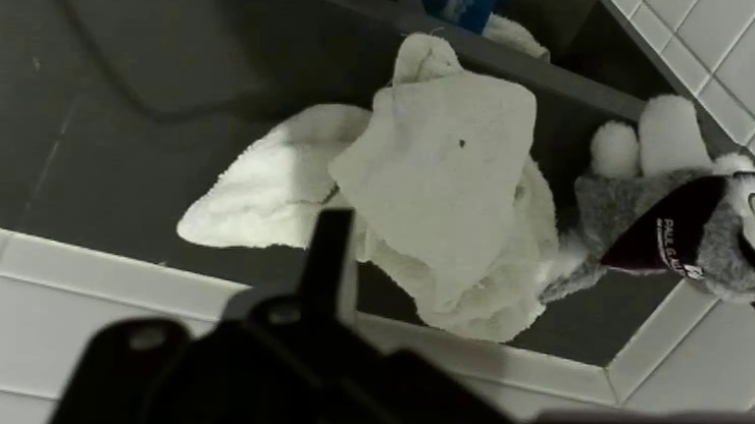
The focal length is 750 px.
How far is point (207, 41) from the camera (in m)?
0.394
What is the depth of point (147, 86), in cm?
40.3
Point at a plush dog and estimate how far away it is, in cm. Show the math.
Position in the image: (680, 210)
Endpoints: (695, 110), (695, 281)
Size in pixels = 281 - 110 = 171 px
Actual size ~ 10.4 cm
Distance from the camera = focal length * actual size / size in pixels = 750 * 10.4 / 171 = 45.6 cm
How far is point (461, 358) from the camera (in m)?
0.538
